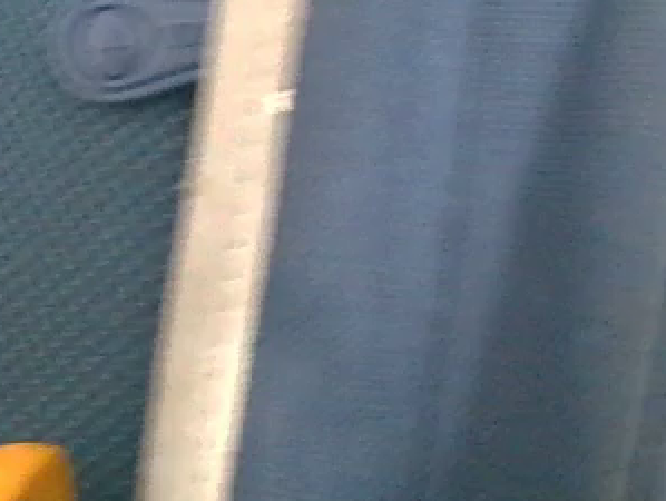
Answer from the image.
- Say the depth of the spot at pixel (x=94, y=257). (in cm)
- ~9.1 cm
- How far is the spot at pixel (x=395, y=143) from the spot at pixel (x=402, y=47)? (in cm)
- ~1.0 cm
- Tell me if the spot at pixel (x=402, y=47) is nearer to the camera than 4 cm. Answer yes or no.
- no
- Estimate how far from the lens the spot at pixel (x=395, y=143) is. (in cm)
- ~8.6 cm
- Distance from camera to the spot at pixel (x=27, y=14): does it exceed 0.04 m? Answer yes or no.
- yes
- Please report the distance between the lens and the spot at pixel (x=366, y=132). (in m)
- ~0.086 m
